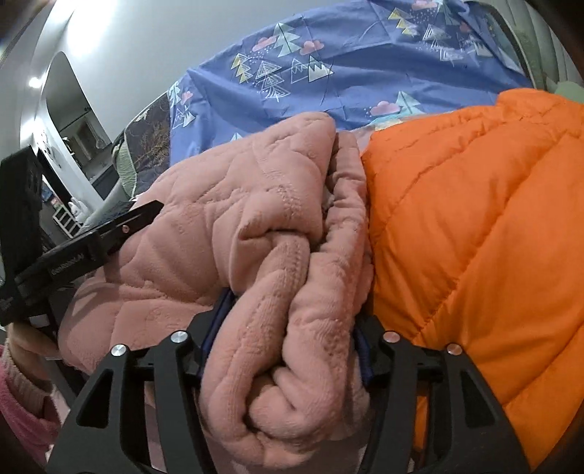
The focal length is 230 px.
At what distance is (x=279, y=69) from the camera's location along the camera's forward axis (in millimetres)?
599

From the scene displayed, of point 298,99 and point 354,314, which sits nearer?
point 354,314

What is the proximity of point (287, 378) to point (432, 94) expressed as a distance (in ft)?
2.37

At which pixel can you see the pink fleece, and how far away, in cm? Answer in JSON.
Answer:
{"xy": [284, 291], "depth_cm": 7.7}

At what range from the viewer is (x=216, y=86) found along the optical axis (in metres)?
0.69

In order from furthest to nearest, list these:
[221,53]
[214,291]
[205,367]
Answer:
[221,53], [214,291], [205,367]

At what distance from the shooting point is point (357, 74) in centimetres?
52.3

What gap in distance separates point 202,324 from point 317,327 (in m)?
0.04

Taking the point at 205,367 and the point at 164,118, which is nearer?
the point at 205,367

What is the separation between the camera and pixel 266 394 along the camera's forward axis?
6.0 cm

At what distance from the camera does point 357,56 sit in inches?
19.40

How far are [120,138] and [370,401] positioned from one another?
64.06 inches

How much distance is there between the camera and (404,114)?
1.587ft

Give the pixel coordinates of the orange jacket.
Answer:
(475, 236)

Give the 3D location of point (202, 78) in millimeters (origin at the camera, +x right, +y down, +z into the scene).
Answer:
(-348, -649, 698)

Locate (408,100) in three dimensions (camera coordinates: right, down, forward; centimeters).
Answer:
(34.7, -39.1, 48.4)

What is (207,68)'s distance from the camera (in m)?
0.68

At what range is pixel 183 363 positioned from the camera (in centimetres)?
6.1

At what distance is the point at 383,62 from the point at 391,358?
0.74m
